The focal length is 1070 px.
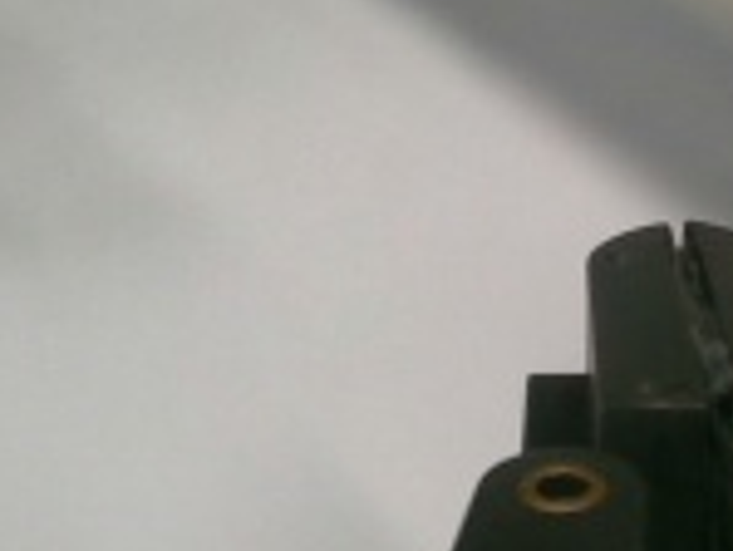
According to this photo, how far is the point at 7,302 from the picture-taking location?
0.262m

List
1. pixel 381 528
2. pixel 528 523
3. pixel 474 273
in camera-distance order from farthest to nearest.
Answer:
pixel 474 273 → pixel 381 528 → pixel 528 523

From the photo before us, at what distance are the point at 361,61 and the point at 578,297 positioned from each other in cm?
9.6

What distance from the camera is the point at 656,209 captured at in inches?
9.04

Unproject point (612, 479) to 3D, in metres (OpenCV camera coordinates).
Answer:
(0.017, 0.014, 0.072)

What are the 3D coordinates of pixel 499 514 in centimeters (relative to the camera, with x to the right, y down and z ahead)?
(0.9, 1.6, 7.1)

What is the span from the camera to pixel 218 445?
0.738 ft

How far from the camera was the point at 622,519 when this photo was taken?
0.224 ft

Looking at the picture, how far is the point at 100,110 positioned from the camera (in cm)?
29.2

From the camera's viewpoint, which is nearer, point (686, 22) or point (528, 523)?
point (528, 523)

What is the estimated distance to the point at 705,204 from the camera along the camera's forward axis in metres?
0.227

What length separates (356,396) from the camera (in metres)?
0.223

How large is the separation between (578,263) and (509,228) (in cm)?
1.9

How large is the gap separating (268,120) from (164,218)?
3.6cm

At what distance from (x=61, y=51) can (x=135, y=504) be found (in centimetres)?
14.1

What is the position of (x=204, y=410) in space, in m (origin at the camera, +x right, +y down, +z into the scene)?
(-0.032, 0.028, 0.231)

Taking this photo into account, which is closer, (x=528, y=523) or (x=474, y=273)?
(x=528, y=523)

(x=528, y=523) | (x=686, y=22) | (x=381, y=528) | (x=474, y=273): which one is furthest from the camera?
(x=686, y=22)

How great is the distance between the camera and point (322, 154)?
10.46 inches

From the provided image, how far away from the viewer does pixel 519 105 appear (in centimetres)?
25.9

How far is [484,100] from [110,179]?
93mm

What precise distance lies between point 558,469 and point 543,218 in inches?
6.55
